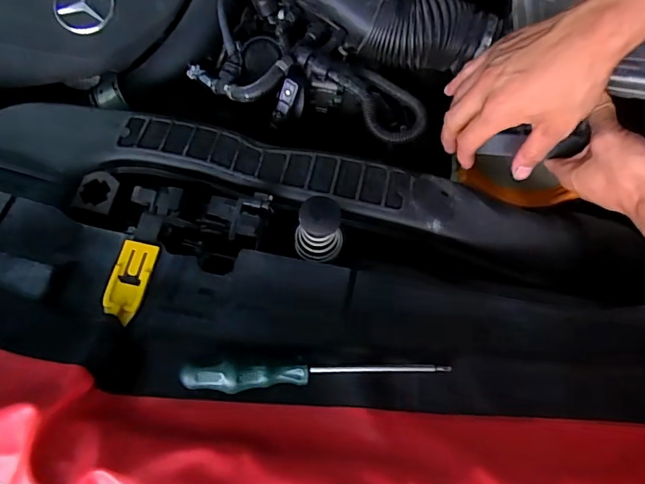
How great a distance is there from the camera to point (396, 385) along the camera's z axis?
320mm

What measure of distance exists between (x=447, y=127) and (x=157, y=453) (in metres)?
0.359

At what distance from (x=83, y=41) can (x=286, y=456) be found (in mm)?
499

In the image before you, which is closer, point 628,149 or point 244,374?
point 244,374

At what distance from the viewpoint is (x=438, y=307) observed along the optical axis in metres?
0.370

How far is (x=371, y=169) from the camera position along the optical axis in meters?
0.442

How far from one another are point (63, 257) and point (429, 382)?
308mm

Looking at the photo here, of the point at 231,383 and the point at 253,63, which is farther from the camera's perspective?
the point at 253,63

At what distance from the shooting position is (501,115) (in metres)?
0.378

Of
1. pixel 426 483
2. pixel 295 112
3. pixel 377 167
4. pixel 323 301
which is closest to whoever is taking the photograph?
pixel 426 483

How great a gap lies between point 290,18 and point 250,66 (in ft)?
0.235

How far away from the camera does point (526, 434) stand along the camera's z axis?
308mm

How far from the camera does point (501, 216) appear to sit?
0.444 meters

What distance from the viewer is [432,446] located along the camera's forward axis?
297 mm

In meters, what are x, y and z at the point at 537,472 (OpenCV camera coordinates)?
(0.133, 0.142, 0.286)

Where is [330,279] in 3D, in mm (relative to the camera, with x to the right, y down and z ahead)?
(6, 30, 372)

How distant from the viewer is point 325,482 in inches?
10.79

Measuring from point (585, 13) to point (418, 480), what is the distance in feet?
1.105

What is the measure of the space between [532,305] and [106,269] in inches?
13.83

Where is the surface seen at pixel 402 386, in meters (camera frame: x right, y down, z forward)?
(0.055, 0.100, 0.320)

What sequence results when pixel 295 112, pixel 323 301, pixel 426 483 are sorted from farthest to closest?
pixel 295 112
pixel 323 301
pixel 426 483

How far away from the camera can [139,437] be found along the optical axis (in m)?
0.287

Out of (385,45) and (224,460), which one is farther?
(385,45)
